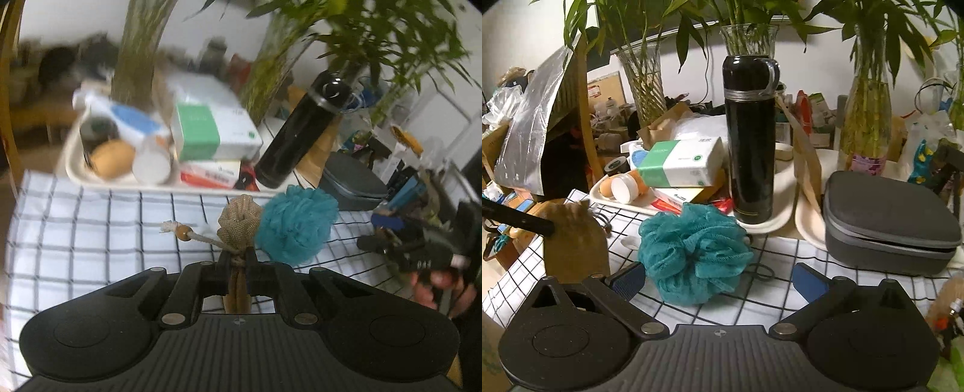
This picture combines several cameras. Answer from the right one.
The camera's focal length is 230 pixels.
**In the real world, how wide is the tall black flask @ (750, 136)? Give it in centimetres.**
5.9 centimetres

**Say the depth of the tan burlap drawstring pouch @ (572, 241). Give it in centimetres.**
22.2 centimetres

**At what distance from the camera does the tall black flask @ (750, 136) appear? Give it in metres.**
0.261 metres

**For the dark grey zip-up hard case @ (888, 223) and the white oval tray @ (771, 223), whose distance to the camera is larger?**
The white oval tray

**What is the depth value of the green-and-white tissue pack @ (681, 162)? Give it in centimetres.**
34.3 centimetres

